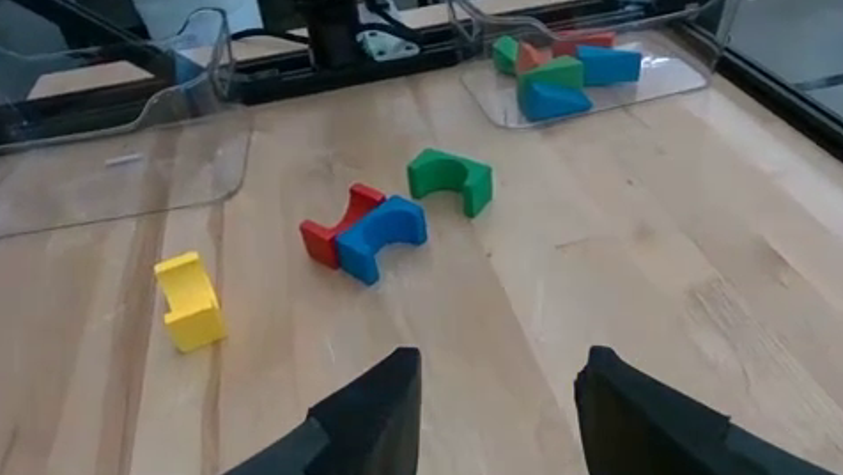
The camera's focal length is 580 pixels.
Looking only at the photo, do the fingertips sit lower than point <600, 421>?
no
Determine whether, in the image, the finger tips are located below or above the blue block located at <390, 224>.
below
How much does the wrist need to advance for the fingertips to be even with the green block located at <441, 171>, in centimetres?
35.4
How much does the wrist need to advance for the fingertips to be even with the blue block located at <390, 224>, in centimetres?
29.9
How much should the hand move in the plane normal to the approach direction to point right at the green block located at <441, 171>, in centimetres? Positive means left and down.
2.0, 3.2
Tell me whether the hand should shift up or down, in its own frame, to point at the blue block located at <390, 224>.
down
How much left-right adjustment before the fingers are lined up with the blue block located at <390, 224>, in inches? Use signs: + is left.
2.2
